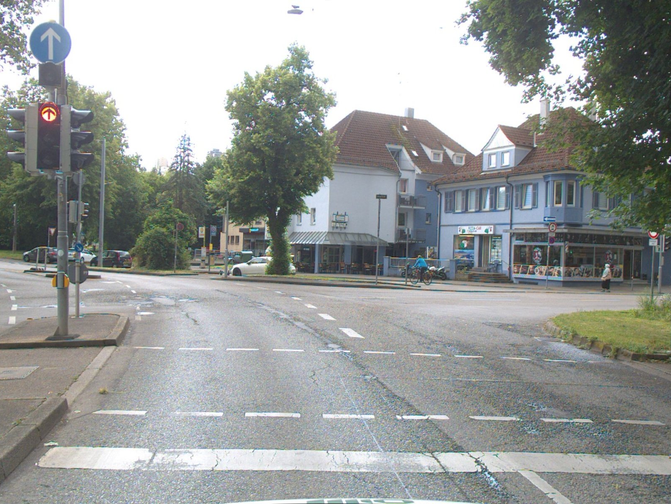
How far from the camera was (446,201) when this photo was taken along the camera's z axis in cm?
5443

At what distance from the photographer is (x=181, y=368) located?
855cm

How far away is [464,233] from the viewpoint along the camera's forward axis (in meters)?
52.2

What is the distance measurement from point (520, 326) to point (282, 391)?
999 centimetres

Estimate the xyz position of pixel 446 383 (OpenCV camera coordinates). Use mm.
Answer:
(1303, 1466, 7951)

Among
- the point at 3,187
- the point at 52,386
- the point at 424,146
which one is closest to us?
the point at 52,386

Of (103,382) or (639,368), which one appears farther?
(639,368)

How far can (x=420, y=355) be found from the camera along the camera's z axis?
10165 millimetres

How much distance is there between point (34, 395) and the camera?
6.71 metres

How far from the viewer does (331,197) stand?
56.5m

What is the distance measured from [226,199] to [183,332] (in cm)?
2688

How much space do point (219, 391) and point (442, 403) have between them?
2.35 meters

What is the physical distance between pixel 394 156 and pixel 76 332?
179 feet

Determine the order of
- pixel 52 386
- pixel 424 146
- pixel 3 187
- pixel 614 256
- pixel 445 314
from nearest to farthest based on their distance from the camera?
pixel 52 386
pixel 445 314
pixel 614 256
pixel 424 146
pixel 3 187

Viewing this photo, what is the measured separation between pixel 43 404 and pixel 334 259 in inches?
2181

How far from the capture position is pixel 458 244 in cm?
5376

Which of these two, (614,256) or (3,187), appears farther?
(3,187)

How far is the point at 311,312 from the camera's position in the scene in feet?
55.9

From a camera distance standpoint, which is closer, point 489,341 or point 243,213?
point 489,341

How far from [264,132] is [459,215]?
23.9 m

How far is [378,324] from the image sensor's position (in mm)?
14656

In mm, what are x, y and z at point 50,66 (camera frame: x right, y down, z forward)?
(-3941, -2442, 9284)

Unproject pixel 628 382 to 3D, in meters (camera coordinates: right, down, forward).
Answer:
(3.72, 1.58, 8.68)
